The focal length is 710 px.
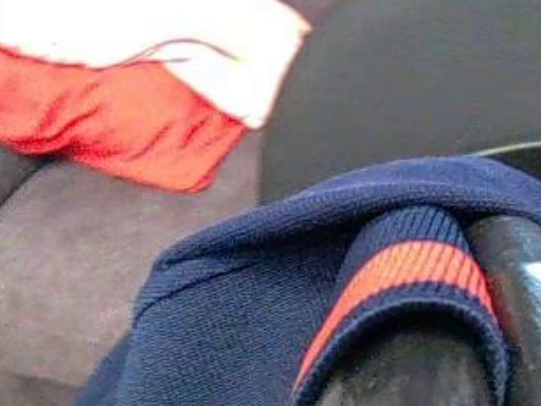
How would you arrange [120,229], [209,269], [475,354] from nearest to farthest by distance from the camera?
[475,354], [209,269], [120,229]

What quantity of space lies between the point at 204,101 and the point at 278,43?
14.0cm

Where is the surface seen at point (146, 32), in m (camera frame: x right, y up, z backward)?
(-0.140, 0.195, -0.867)

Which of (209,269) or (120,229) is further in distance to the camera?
(120,229)

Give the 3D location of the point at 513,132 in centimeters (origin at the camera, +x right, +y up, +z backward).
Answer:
(12.7, 3.7, -35.9)

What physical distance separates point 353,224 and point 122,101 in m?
0.785

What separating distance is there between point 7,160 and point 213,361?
2.874 ft

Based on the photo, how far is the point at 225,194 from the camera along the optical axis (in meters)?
0.791

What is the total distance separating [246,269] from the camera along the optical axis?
108 millimetres

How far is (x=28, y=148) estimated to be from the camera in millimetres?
910

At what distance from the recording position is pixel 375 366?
0.059m

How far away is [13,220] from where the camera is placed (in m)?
0.883

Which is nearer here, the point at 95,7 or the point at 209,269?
the point at 209,269

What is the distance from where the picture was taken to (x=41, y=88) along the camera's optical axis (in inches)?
34.66

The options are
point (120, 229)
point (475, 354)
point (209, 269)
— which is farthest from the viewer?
point (120, 229)

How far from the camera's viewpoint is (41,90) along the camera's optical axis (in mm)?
880

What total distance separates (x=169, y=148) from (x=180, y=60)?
0.106 m

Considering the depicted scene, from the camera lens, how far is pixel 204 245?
110mm

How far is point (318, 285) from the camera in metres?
0.102

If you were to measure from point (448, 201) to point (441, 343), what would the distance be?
0.115ft

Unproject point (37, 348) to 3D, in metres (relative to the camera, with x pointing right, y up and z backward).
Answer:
(-0.273, -0.176, -0.872)
